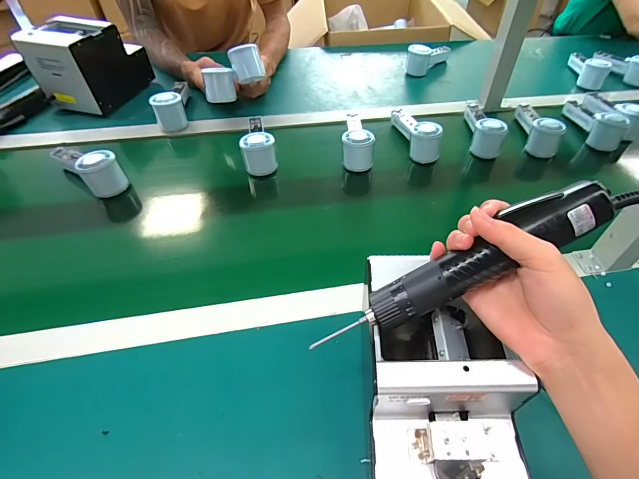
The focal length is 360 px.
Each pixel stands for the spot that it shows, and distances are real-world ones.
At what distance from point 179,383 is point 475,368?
12.84 inches

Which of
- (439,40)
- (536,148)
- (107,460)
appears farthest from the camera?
(439,40)

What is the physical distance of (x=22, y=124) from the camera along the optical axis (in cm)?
77.9

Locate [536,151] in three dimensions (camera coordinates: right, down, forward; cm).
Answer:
(42.8, -17.2, 65.7)

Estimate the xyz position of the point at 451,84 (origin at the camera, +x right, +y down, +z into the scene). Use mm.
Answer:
(337, -392, 859)

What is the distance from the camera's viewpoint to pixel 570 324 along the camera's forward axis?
233 millimetres

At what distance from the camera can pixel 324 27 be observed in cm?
101.2

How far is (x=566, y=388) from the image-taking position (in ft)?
0.813

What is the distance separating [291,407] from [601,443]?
28.0 cm

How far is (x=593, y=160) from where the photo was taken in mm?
686

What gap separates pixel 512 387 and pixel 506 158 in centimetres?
61.1

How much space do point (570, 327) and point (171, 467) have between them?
38.0 cm

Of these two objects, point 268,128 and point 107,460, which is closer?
point 107,460

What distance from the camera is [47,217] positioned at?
62.33 inches

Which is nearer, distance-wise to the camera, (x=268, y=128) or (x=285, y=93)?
(x=268, y=128)

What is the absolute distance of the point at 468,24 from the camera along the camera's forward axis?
1.058 metres

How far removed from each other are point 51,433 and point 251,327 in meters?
0.216

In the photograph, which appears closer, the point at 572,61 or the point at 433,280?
the point at 433,280

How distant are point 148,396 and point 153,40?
820 mm

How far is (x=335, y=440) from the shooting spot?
379mm

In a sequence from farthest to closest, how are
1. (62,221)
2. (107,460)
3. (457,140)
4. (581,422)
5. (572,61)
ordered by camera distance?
(62,221)
(572,61)
(457,140)
(107,460)
(581,422)

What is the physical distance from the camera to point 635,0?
865 millimetres

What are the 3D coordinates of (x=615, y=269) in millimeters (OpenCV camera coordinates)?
(430, 44, 483)
